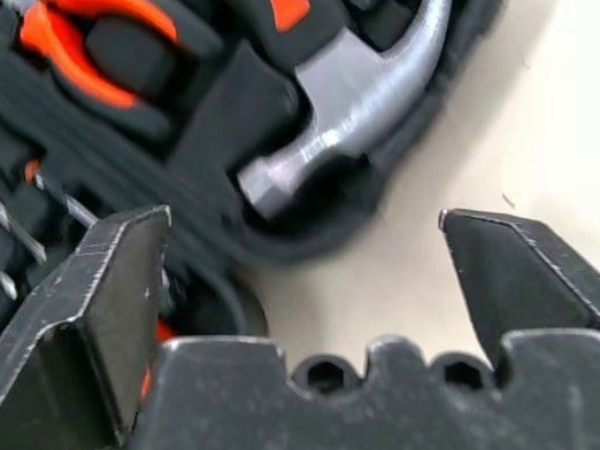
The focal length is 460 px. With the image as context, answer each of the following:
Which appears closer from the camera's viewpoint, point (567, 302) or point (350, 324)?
point (567, 302)

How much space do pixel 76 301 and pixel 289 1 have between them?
130mm

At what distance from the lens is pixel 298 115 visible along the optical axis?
6.17 inches

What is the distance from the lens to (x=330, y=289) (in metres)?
0.167

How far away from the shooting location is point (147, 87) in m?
0.166

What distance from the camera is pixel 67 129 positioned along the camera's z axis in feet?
0.600

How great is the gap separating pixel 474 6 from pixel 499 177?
58 millimetres

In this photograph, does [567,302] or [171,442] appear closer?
[171,442]

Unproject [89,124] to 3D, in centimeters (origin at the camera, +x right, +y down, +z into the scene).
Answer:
(-8.6, -4.1, 17.9)

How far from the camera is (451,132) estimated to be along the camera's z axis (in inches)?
6.33

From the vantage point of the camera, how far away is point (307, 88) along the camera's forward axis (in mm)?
153

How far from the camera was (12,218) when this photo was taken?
0.595ft

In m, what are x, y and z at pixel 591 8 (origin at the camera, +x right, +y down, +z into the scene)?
(0.098, -0.073, 0.154)

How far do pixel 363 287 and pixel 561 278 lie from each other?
0.329 feet

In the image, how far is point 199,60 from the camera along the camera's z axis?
0.167m

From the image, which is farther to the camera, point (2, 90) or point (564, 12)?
point (2, 90)

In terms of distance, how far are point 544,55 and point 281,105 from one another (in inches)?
3.60

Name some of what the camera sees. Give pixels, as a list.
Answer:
- steel hammer (374, 107)
